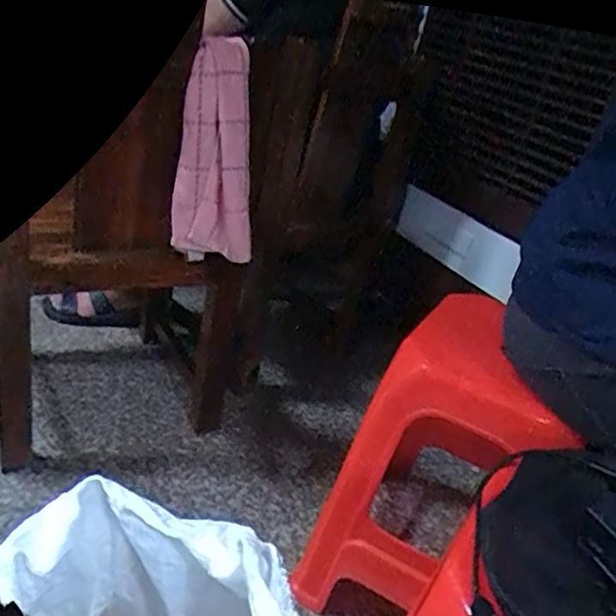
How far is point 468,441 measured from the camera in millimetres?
1114

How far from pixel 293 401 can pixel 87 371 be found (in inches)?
17.98

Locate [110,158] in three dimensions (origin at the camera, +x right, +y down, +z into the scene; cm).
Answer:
(-30.2, -22.8, 95.8)

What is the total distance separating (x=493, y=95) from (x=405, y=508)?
0.81m

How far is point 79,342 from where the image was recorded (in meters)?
1.46

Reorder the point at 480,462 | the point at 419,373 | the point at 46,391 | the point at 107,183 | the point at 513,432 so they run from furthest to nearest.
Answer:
the point at 46,391 → the point at 480,462 → the point at 107,183 → the point at 419,373 → the point at 513,432

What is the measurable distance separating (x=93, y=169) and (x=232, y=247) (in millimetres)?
242

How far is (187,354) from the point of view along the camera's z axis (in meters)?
1.39

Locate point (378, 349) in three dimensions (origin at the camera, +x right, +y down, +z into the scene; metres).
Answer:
(0.166, 0.098, 1.475)

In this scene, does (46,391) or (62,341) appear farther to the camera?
(62,341)

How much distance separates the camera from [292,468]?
1.24m

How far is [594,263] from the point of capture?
0.67 metres

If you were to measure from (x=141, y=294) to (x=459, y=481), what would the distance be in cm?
82.3

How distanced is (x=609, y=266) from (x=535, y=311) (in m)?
0.14

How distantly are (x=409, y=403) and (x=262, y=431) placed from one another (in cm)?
53.5

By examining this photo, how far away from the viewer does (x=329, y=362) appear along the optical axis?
153.5 cm

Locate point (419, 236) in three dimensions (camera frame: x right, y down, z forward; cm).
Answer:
(27.4, -17.5, 153.7)

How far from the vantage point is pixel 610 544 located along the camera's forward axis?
529mm

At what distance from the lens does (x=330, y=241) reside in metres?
1.59

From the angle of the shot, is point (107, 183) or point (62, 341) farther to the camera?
point (62, 341)

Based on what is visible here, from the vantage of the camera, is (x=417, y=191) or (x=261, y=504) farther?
(x=417, y=191)

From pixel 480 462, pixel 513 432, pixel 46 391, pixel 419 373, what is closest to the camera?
pixel 513 432

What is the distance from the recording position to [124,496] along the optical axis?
61.4 cm
